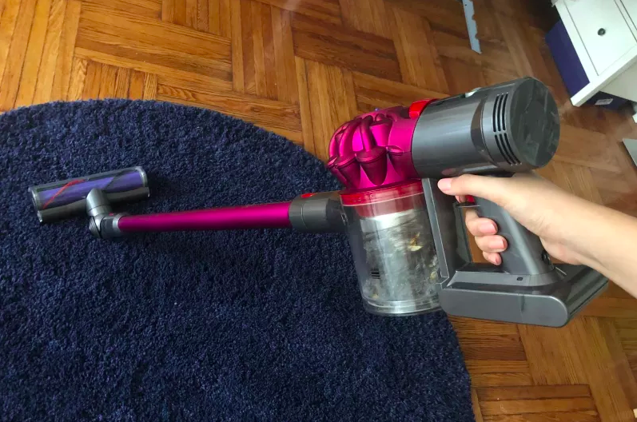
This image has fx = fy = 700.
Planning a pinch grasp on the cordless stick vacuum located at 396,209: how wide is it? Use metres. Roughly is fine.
Best guess: 0.23 m.
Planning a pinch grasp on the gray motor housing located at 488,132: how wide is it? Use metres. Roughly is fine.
Best guess: 0.09 m.
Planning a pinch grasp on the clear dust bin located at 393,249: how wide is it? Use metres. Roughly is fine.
Best guess: 0.09 m.
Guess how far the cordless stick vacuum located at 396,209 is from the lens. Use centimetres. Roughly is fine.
Somewhere near 82 cm.
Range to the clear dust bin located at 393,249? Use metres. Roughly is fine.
It's about 0.83 m away.
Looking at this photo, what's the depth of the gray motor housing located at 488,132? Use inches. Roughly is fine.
Maybe 27 in.
